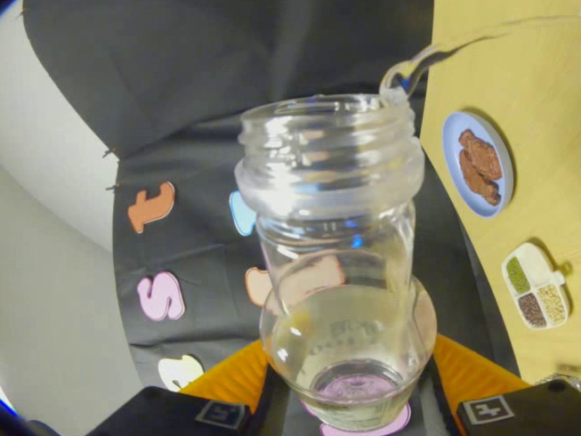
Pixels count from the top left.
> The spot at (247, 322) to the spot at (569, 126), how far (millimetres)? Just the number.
892
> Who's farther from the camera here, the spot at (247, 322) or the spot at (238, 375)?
spot at (247, 322)
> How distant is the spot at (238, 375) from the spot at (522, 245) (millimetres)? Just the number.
412
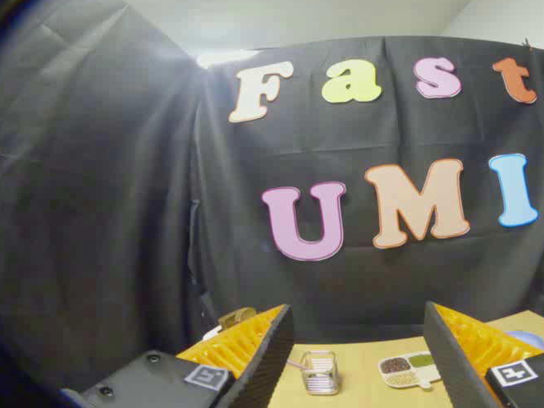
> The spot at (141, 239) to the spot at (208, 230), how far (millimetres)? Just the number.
254
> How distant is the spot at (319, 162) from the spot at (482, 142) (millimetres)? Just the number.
607
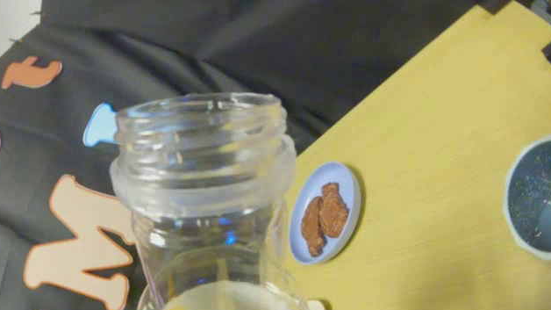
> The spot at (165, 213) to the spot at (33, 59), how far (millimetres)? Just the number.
1344
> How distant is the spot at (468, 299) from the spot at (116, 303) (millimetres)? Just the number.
700
